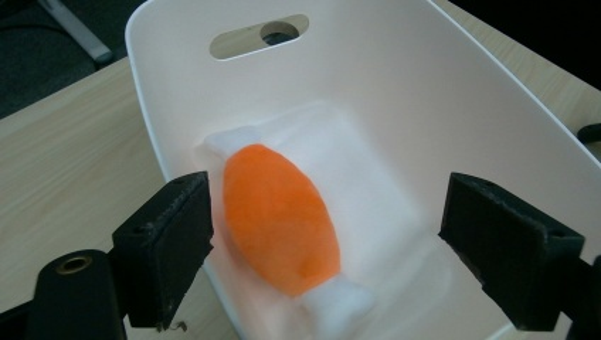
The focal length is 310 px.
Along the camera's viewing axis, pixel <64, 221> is 0.258 metres out.
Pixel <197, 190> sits 0.084 metres from the camera.
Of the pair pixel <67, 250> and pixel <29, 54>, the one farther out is pixel <29, 54>.
